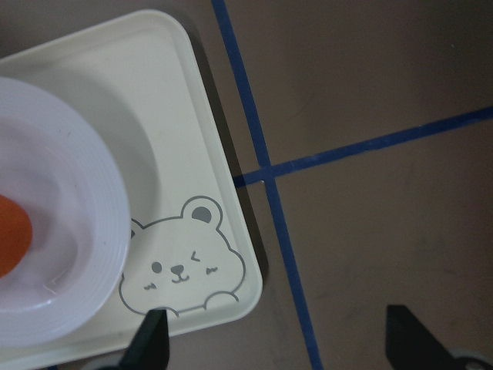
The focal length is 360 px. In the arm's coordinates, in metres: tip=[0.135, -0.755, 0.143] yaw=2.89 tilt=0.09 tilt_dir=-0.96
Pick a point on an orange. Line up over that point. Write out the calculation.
Orange: at (11, 235)
Spot straight below the gripper: (274, 243)
Offset right in the image ≈ -0.211 m
Offset up in the image ≈ 0.015 m
Image right, in the arm's axes = (cos(yaw), sin(yaw)) = (cos(2.89), sin(2.89)) = (-0.969, 0.249)
Image up, in the arm's axes = (-sin(yaw), cos(yaw)) = (-0.249, -0.969)
Move = offset right × image right + offset up × image up = -0.211 × (-0.969, 0.249) + 0.015 × (-0.249, -0.969) = (0.201, -0.067) m
New position = tip + move = (0.135, -0.755) + (0.201, -0.067) = (0.336, -0.822) m
Distance to move = √(0.201² + (-0.067)²) = 0.212 m
Lined up before moving (within 0.02 m)? 0.212 ≥ 0.02, so no
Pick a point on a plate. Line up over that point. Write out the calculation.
Plate: at (68, 224)
Spot straight below the gripper: (274, 243)
Offset right in the image ≈ -0.178 m
Offset up in the image ≈ 0.019 m
Image right, in the arm's axes = (cos(yaw), sin(yaw)) = (cos(2.89), sin(2.89)) = (-0.969, 0.249)
Image up, in the arm's axes = (-sin(yaw), cos(yaw)) = (-0.249, -0.969)
Move = offset right × image right + offset up × image up = -0.178 × (-0.969, 0.249) + 0.019 × (-0.249, -0.969) = (0.168, -0.063) m
New position = tip + move = (0.135, -0.755) + (0.168, -0.063) = (0.303, -0.818) m
Distance to move = √(0.168² + (-0.063)²) = 0.179 m
Lined up before moving (within 0.02 m)? 0.179 ≥ 0.02, so no
